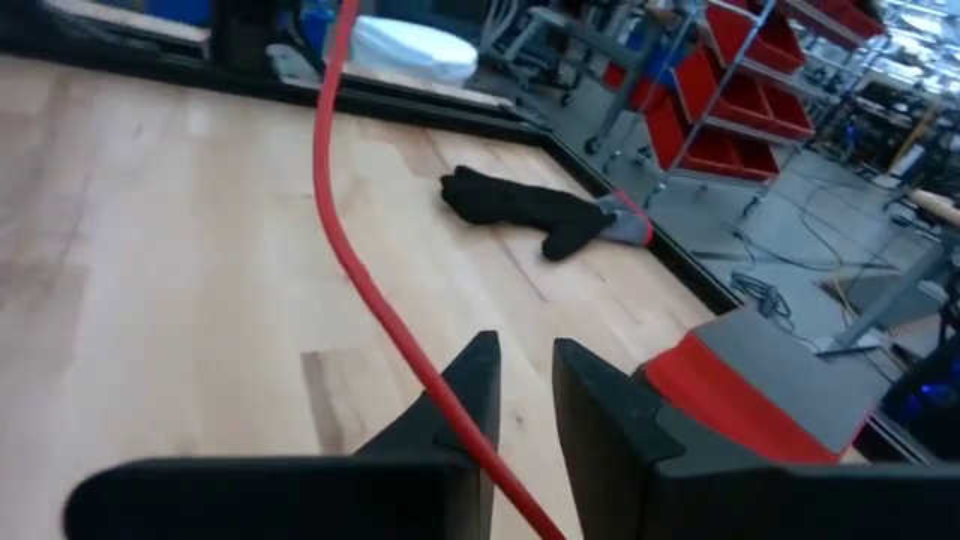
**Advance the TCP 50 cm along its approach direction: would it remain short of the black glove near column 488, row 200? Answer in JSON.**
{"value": false}

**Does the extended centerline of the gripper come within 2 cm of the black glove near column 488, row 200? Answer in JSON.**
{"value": false}

